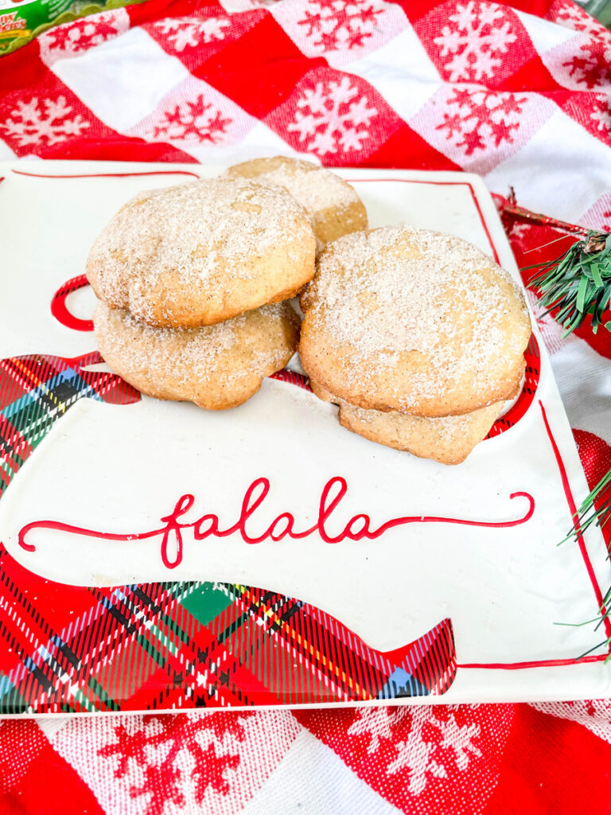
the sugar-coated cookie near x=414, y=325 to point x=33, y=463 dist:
13.5 centimetres
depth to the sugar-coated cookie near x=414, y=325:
28.8 centimetres
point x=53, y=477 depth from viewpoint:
30.7 centimetres
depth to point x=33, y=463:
30.8 centimetres
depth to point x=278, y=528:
29.9 centimetres
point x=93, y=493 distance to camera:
30.4 centimetres
